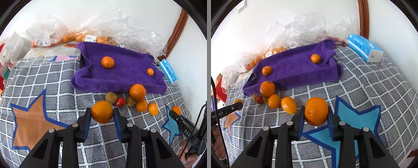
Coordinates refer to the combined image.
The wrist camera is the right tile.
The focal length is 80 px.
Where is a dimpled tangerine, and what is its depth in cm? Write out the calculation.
Position in the image: (316, 111)
Opposite edges: (304, 111), (328, 111)
Size in pixels = 328 - 304 = 24 px
True size ≈ 3.1 cm
Distance = focal length · true size / size in pixels = 80 · 3.1 / 24 = 10.3 cm
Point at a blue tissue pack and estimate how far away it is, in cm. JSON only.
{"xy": [365, 49], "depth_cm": 21.5}
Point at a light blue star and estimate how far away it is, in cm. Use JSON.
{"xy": [357, 119], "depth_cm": 12.9}
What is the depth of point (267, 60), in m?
0.329
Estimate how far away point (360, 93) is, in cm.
15.9
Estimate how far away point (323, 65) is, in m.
0.240
